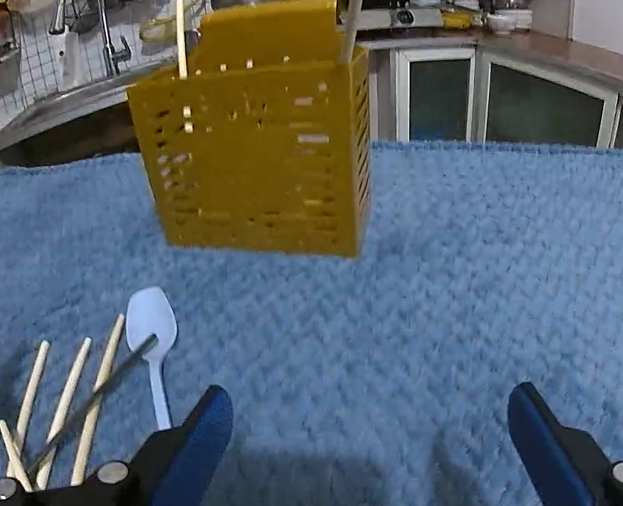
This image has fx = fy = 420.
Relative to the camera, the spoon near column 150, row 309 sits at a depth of 9.8 inches.
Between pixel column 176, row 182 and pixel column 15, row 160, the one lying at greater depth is pixel column 15, row 160.
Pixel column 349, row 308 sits 9.7 inches from the camera.
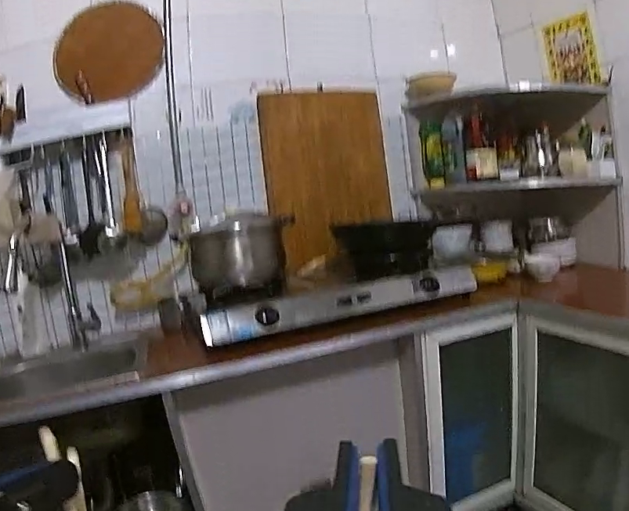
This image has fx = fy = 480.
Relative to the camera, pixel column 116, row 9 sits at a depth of 53.1 inches.
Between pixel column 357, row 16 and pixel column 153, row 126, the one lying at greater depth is pixel column 357, row 16.
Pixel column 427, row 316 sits 44.0 inches from the camera.
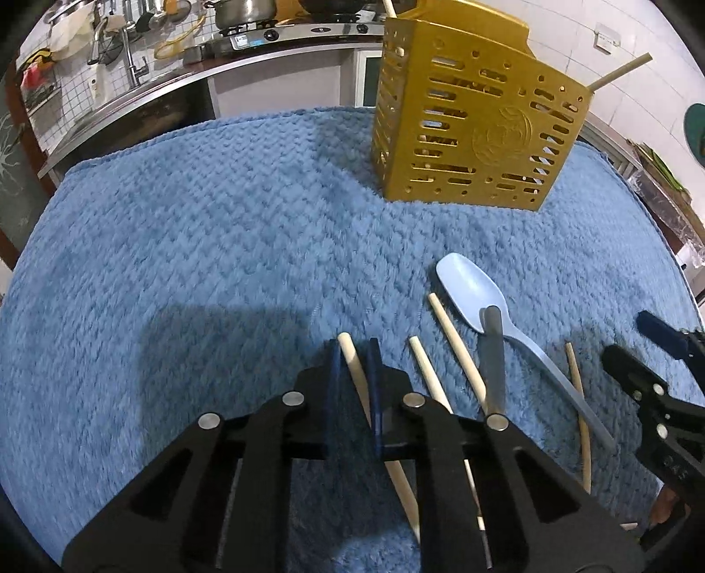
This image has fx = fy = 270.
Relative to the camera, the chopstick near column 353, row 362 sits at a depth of 4.8 inches.
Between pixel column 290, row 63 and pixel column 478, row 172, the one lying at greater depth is pixel column 290, row 63.
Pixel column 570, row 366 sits 4.9 inches from the camera.
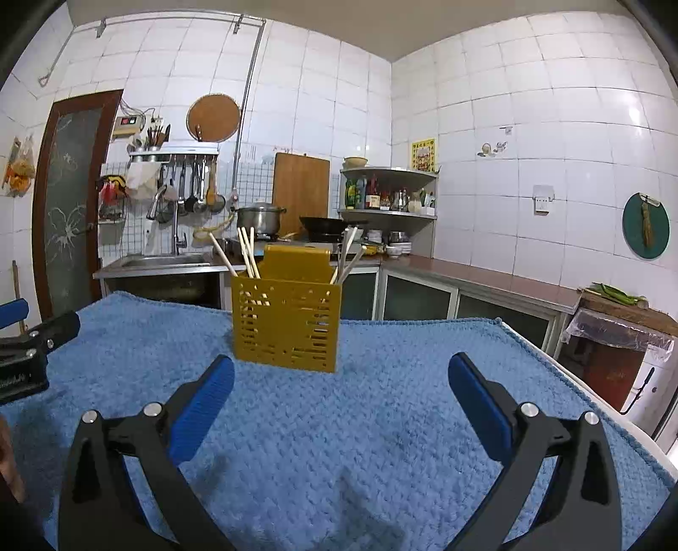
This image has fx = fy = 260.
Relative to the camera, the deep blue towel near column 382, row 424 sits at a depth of 9.9 inches.
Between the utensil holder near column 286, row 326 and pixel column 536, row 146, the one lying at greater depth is pixel column 536, row 146.
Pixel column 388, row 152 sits 85.5 inches from the camera.
